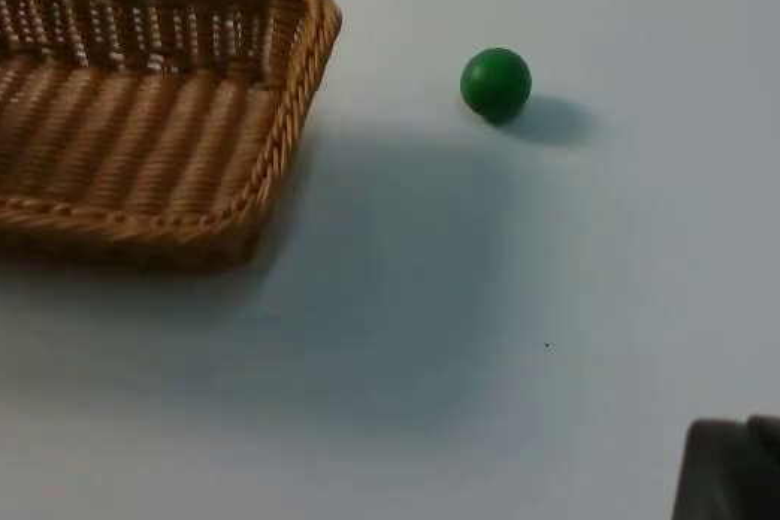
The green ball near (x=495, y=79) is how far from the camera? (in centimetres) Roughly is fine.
roughly 55 cm

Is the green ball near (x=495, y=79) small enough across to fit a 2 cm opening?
no

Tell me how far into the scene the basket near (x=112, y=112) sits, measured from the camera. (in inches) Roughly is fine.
roughly 23 in

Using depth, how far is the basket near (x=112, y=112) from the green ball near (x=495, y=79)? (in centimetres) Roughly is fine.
roughly 24 cm

